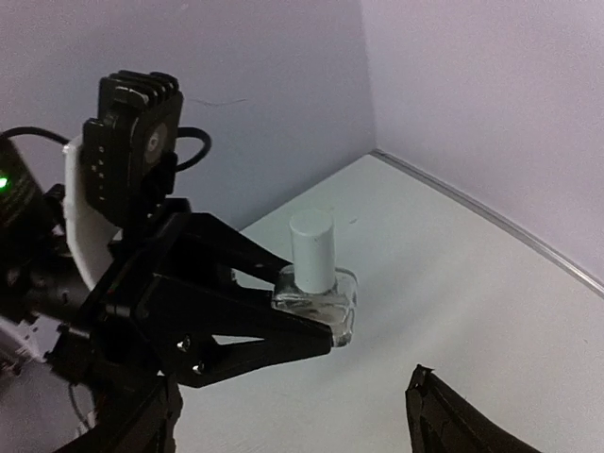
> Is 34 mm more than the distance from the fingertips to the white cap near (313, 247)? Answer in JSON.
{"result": false}
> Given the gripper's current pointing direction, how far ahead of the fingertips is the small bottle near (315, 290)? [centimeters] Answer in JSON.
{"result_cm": 3.8}
